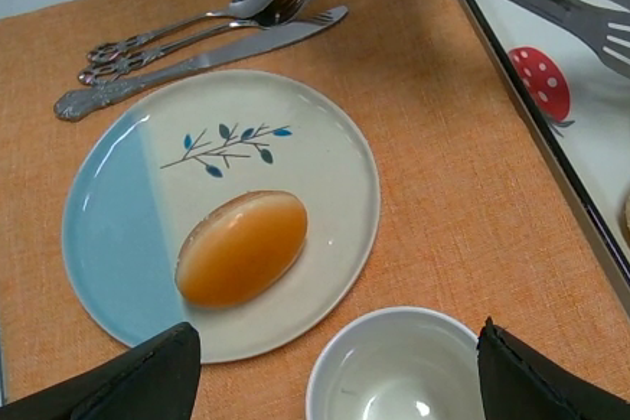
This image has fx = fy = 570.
(1) How far am I from the cup at (x=398, y=404), measured at the fingertips in inches?
Solution: approx. 7.1 inches
